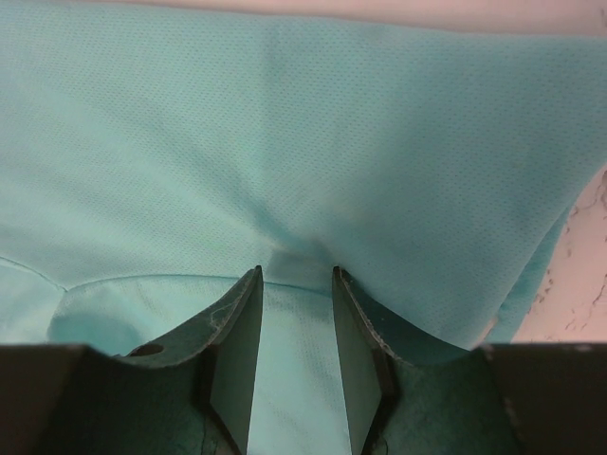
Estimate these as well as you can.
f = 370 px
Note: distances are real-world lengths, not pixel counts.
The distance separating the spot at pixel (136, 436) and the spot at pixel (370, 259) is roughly 11.4 cm.
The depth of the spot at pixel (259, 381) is 18.9 cm.
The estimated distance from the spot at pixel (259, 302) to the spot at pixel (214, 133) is 6.8 cm.
